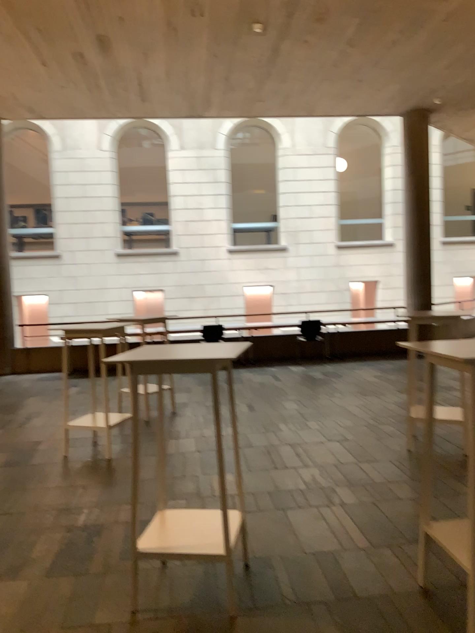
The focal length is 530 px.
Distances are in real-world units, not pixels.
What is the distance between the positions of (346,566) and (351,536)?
33cm

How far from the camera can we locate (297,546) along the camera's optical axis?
2.98 meters

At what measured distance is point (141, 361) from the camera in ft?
8.08

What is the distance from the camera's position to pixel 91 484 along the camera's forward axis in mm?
4004

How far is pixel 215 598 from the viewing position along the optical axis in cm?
249

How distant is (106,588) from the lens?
2623 millimetres

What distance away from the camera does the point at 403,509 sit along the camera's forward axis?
11.2ft

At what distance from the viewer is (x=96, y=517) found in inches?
136

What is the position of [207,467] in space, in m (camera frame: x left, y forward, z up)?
(0.25, 4.37, -1.26)

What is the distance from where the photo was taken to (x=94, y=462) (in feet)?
14.7

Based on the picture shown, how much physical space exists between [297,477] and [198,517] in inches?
57.4

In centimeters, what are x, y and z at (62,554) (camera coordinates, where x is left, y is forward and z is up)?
(100, 298, -135)

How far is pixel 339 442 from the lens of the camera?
475 cm

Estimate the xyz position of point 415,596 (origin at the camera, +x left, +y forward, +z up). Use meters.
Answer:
(-0.83, 2.47, -1.32)

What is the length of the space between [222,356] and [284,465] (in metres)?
2.15
